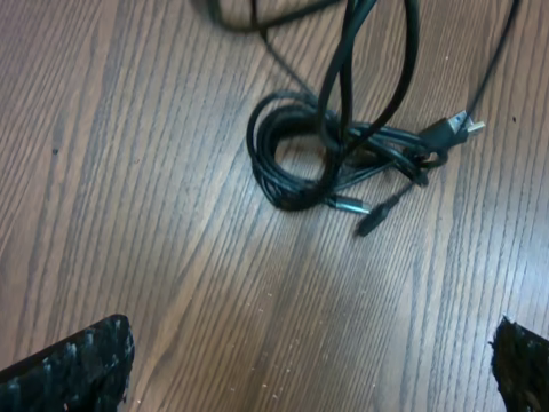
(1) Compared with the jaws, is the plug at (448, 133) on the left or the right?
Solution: Right, I think.
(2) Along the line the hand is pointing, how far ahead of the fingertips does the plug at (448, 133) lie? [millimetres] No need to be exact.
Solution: 213 mm.
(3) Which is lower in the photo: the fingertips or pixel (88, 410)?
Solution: Pixel (88, 410) is lower in the photo.
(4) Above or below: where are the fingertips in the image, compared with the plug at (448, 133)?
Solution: The fingertips appear below the plug at (448, 133) in the image.
